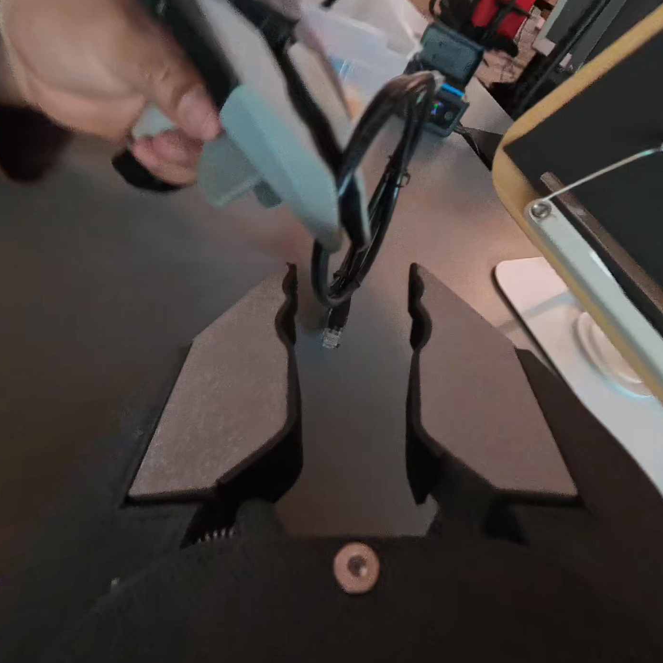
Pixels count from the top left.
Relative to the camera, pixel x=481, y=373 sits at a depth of 8 cm.
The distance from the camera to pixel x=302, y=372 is 22 cm.
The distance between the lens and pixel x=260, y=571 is 5 cm.
